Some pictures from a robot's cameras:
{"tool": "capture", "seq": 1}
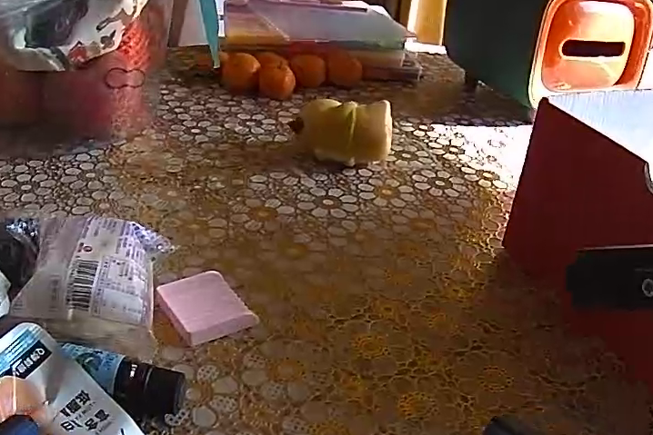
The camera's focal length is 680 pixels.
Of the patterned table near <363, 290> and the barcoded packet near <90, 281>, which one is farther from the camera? the patterned table
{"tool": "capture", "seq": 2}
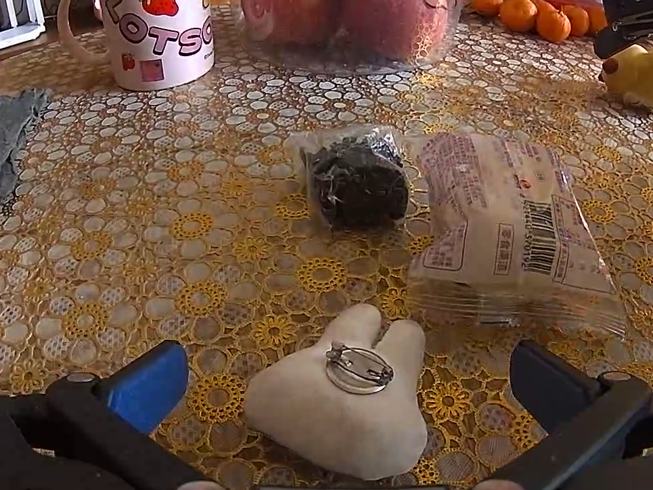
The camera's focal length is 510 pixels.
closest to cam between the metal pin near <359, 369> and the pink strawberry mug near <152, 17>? the metal pin
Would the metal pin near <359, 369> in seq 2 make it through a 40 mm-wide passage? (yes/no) yes
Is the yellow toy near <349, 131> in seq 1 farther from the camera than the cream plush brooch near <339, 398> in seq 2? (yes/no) yes
